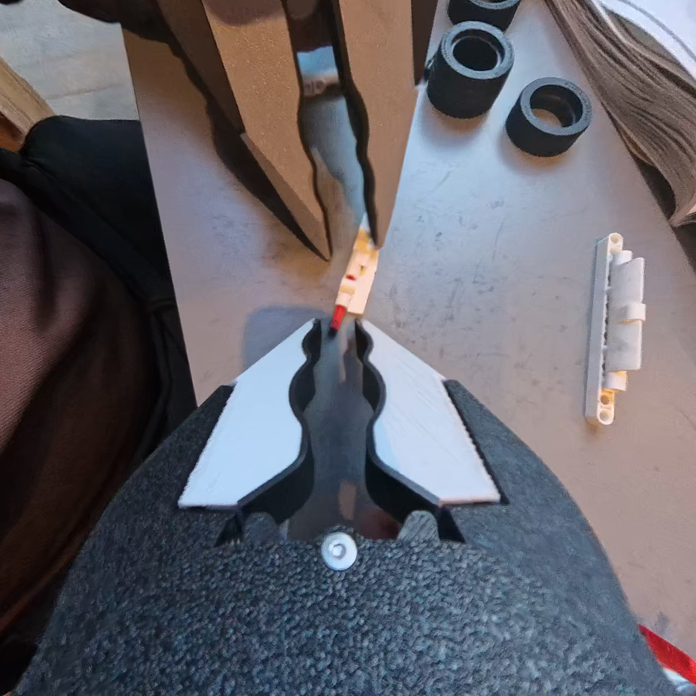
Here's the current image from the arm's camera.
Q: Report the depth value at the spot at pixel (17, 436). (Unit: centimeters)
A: 15.1 centimeters.
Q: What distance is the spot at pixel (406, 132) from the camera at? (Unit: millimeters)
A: 129 millimeters.
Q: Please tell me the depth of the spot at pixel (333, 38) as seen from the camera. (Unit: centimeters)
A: 11.5 centimeters.
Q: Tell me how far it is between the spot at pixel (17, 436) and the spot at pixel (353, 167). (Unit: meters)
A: 0.228 meters.
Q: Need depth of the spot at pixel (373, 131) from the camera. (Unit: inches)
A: 4.9 inches.
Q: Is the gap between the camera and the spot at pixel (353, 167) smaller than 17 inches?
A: Yes.
